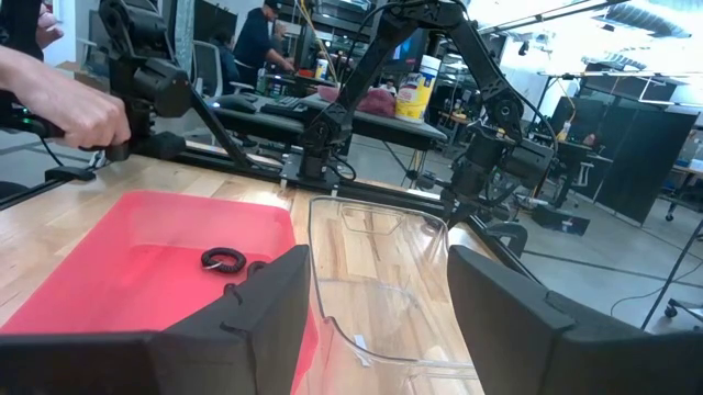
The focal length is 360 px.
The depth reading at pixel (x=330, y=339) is 0.35 m.
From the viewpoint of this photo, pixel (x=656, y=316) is 2.59 m away.
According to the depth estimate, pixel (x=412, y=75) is 1.12 m from the camera.
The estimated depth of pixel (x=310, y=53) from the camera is 3.81 m.
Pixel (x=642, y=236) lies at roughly 4.65 m from the camera.
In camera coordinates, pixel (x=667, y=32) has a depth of 4.22 m.
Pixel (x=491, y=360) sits 0.08 m from the camera.
